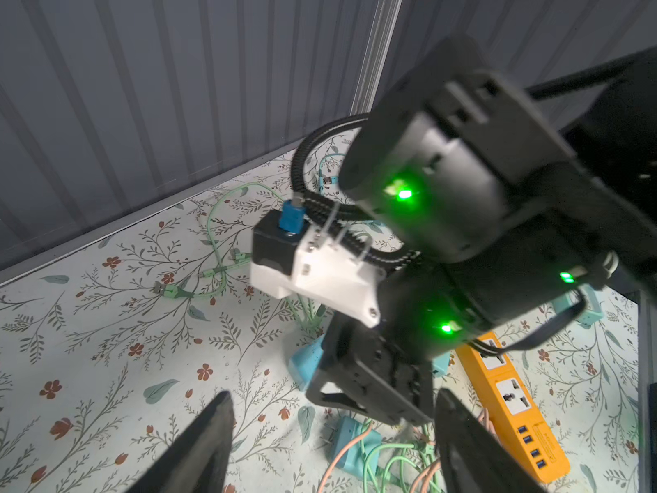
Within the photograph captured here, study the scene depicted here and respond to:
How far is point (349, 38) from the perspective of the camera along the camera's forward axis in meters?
0.591

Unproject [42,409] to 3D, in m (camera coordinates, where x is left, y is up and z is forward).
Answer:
(0.275, -0.147, 0.270)

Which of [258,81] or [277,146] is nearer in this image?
[258,81]

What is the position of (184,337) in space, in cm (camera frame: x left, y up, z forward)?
(17.2, -10.2, 33.4)

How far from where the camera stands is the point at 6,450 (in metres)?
0.249

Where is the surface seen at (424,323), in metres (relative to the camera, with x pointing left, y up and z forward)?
(-0.052, -0.039, 0.148)

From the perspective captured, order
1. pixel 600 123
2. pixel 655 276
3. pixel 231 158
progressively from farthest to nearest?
pixel 231 158 → pixel 600 123 → pixel 655 276

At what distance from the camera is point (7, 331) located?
30.3 centimetres

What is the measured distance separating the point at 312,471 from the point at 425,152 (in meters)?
0.314

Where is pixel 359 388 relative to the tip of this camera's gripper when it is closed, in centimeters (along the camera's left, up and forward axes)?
(-1.7, -2.6, 6.3)

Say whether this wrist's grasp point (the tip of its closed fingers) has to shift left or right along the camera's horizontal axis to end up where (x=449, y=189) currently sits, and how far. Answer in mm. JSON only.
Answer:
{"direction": "right", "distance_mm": 40}

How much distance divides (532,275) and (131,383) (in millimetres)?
368

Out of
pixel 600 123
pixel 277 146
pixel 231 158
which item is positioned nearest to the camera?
pixel 600 123

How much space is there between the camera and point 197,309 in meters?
0.357

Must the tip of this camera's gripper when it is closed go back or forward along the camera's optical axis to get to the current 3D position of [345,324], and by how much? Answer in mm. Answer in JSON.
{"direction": "forward", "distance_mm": 76}

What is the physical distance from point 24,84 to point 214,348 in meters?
0.319

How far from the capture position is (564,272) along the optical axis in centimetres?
10.8

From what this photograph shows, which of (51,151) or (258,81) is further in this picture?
(258,81)

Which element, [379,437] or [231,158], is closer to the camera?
[379,437]

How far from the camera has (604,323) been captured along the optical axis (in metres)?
0.476

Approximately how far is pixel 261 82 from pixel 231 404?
0.517 meters

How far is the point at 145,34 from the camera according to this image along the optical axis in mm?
328

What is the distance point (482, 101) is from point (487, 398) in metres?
0.377

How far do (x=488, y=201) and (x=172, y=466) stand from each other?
0.385 ft

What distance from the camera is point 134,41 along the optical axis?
32.5 cm

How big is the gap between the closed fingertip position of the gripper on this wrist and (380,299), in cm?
7.7

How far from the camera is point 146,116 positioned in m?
0.382
